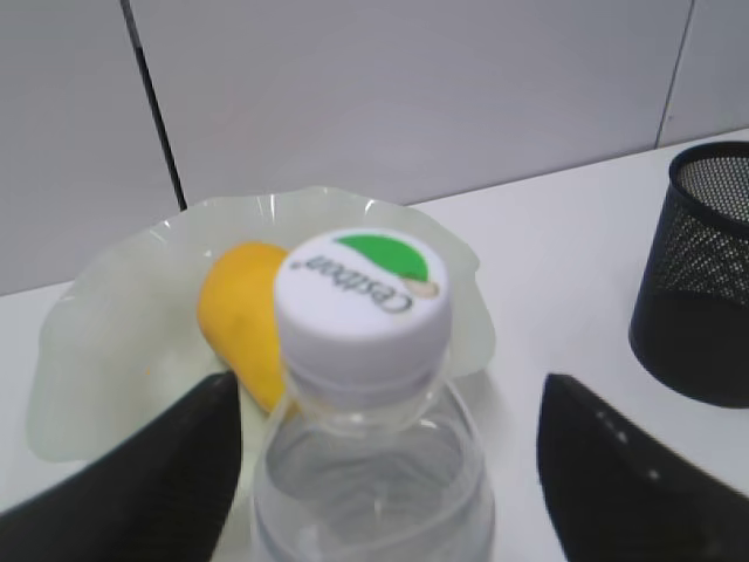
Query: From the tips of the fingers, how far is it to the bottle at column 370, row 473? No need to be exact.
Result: roughly 1cm
